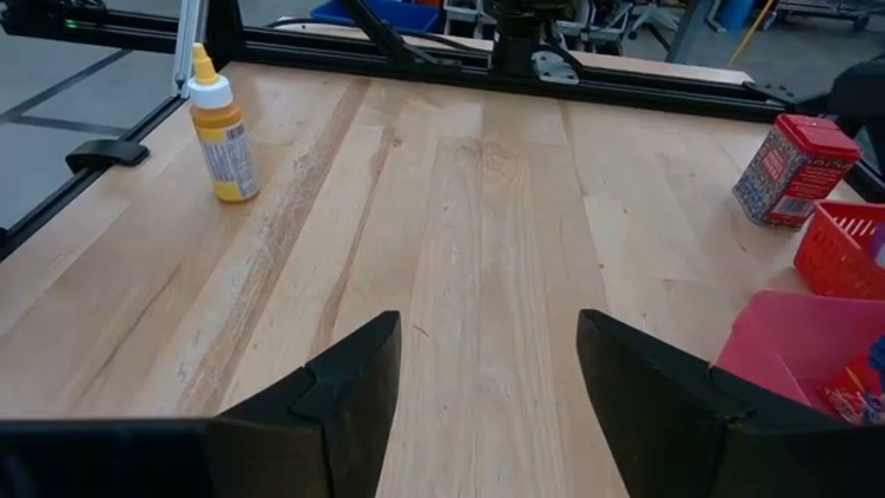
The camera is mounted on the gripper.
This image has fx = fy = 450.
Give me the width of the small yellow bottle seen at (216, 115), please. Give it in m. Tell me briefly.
0.033 m
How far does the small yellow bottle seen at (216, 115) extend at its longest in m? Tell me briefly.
It's about 0.117 m long.
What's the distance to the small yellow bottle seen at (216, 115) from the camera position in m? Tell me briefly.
Roughly 0.315 m from the viewpoint.
